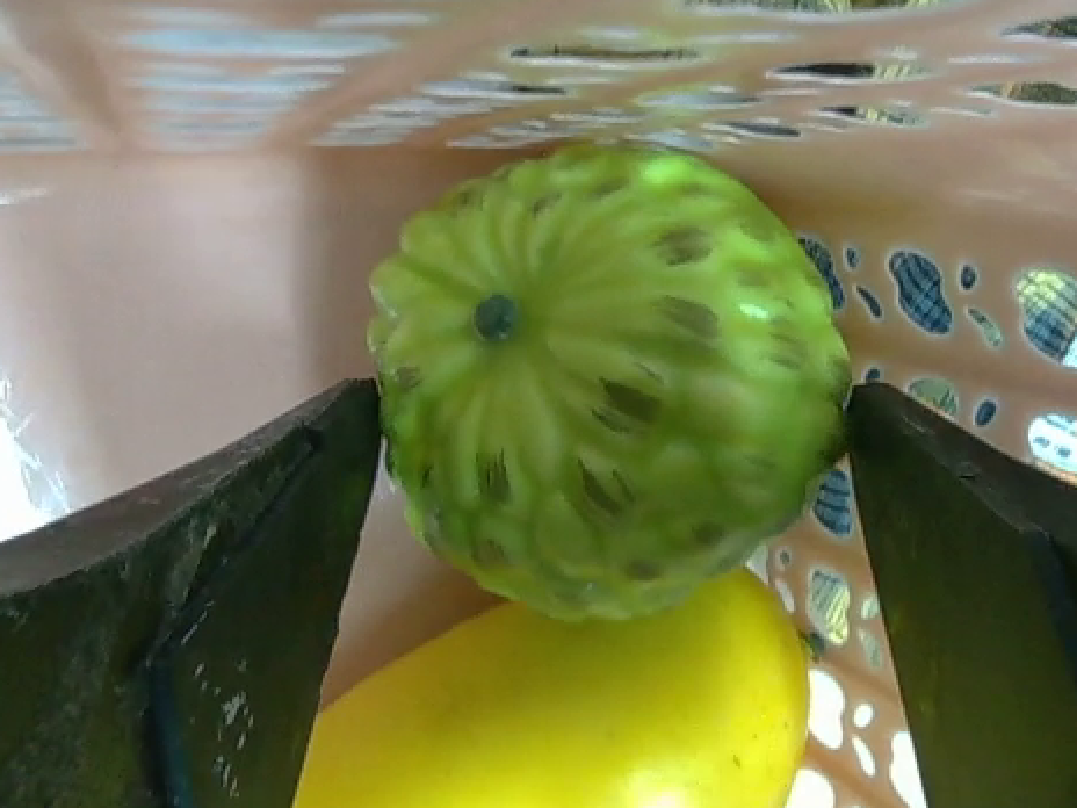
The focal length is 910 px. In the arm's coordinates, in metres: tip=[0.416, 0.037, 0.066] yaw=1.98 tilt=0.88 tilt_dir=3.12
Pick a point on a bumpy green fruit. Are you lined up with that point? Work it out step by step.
Bumpy green fruit: pixel (609, 349)
Spot straight below the gripper: (615, 397)
Error right in the image ≈ -0.012 m
Error up in the image ≈ 0.012 m
Image right, in the arm's axes = (cos(yaw), sin(yaw)) = (cos(1.98), sin(1.98)) = (-0.398, 0.917)
Image up, in the arm's axes = (-sin(yaw), cos(yaw)) = (-0.917, -0.398)
Move = error right × image right + error up × image up = -0.012 × (-0.398, 0.917) + 0.012 × (-0.917, -0.398) = (-0.006, -0.016) m
Target = tip + move = (0.416, 0.037) + (-0.006, -0.016) = (0.410, 0.021) m
Length of the move = √((-0.006)² + (-0.016)²) = 0.017 m
Lined up (within 0.02 m)? 0.017 < 0.02, so yes
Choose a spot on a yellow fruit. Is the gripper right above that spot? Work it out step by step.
Yellow fruit: pixel (528, 718)
Spot straight below the gripper: (615, 397)
Error right in the image ≈ -0.016 m
Error up in the image ≈ -0.051 m
Image right, in the arm's axes = (cos(yaw), sin(yaw)) = (cos(1.98), sin(1.98)) = (-0.398, 0.917)
Image up, in the arm's axes = (-sin(yaw), cos(yaw)) = (-0.917, -0.398)
Move = error right × image right + error up × image up = -0.016 × (-0.398, 0.917) + (-0.051) × (-0.917, -0.398) = (0.053, 0.006) m
Target = tip + move = (0.416, 0.037) + (0.053, 0.006) = (0.469, 0.043) m
Length of the move = √(0.053² + 0.006²) = 0.053 m
Lined up (within 0.02 m)? 0.053 ≥ 0.02, so no
